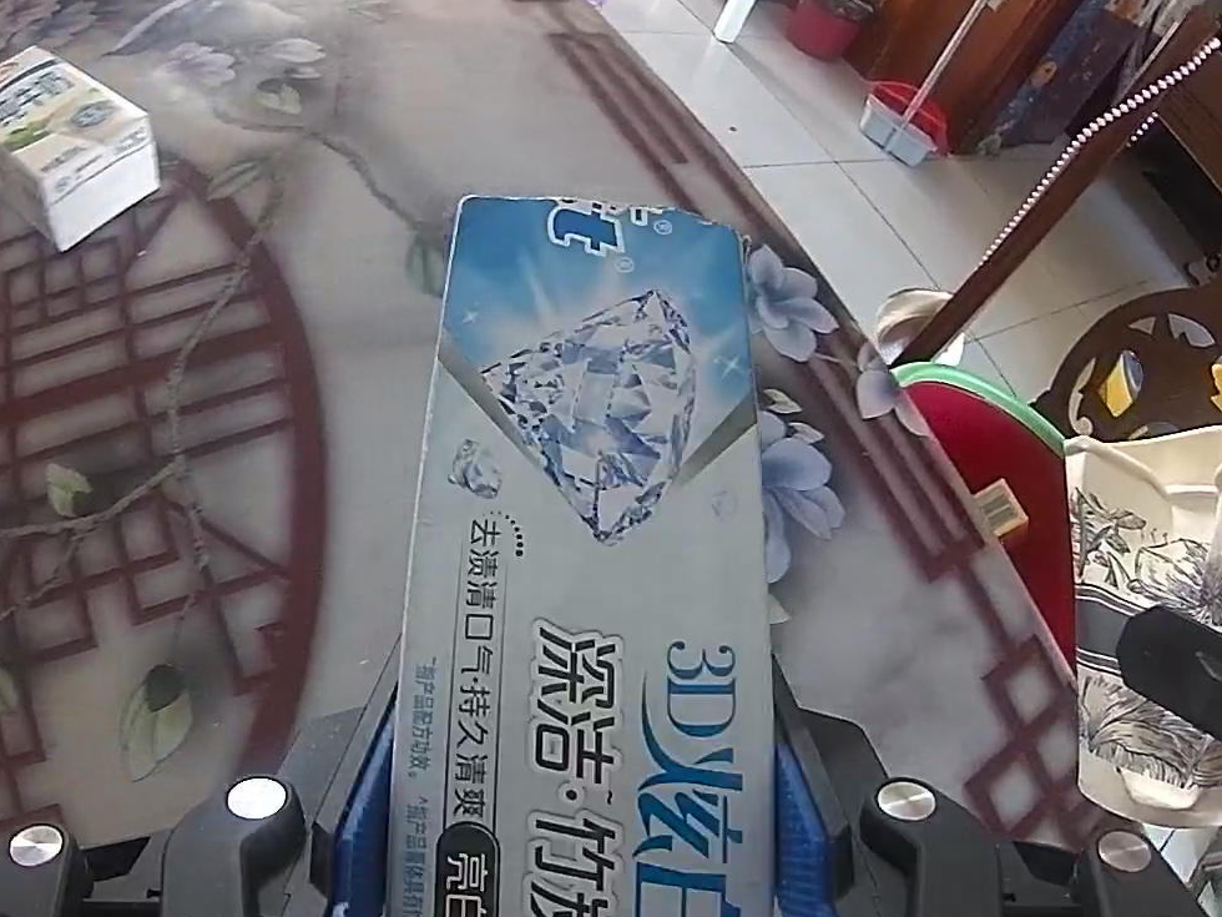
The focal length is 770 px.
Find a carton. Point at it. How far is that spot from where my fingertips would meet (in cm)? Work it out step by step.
Where the fingertips would meet: pixel (581, 666), depth ≈ 13.1 cm
Carton: pixel (579, 827), depth ≈ 8.3 cm
Ahead = object depth - fingertip depth = 8.3 - 13.1 = -4.8 cm
Right of the fingertips ≈ 0.0 cm
Down from the fingertips ≈ 0.7 cm
Distance = √(ahead² + right² + down²) = √((-4.8)² + 0.0² + 0.7²) = 4.9 cm
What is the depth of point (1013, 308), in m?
1.715
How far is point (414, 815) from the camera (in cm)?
8.2
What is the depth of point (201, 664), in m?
0.195
